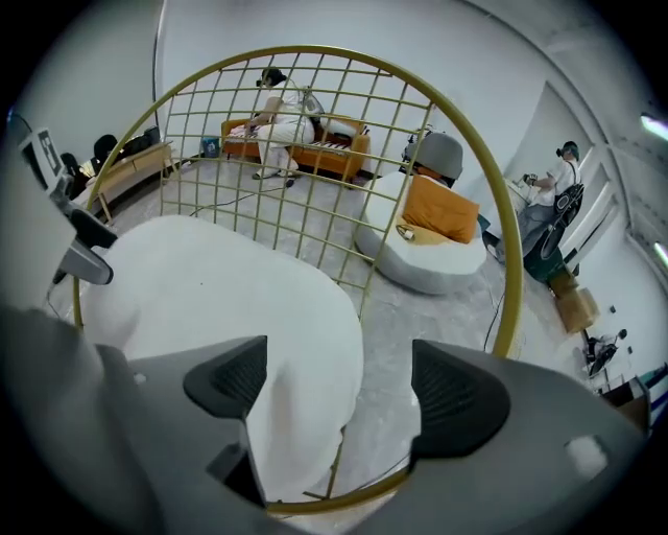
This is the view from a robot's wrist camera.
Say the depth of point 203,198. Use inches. The depth is 41.1 in.
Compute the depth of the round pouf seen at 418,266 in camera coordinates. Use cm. About 74.6 cm from the camera.
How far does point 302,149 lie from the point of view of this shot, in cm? That's 132.0 cm.
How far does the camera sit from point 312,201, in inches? That's 50.3 in.
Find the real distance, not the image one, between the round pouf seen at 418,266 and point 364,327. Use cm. Estimated: 39.9 cm.
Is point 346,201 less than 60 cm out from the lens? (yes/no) No.
